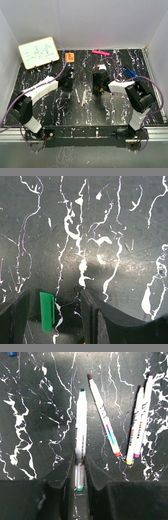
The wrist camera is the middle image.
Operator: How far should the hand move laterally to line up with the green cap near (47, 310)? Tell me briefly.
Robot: Around 0.4 inches to the left.
